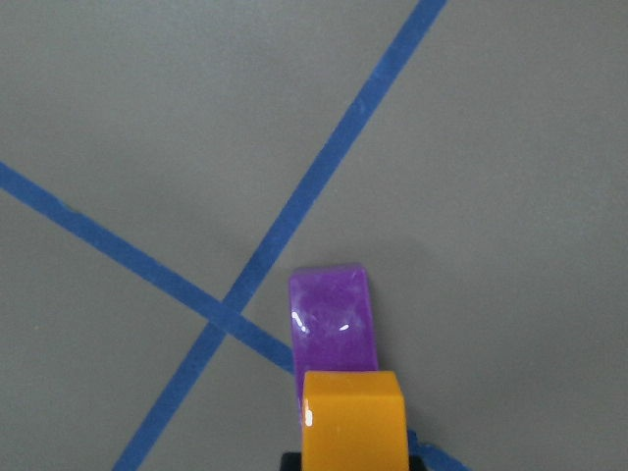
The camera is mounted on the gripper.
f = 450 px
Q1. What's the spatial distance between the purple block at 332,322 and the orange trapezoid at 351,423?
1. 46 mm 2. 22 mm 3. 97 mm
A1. 1. 46 mm

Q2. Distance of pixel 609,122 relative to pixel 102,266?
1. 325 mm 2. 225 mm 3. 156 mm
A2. 2. 225 mm

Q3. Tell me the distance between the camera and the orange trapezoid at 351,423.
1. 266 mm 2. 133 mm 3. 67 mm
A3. 2. 133 mm

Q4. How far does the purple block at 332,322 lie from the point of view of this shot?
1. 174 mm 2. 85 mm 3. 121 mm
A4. 1. 174 mm

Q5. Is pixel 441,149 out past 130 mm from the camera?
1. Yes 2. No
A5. 1. Yes

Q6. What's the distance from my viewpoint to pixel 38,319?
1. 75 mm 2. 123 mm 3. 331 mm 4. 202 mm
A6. 4. 202 mm

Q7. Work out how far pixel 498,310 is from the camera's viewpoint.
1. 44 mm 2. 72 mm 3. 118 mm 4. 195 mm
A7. 4. 195 mm

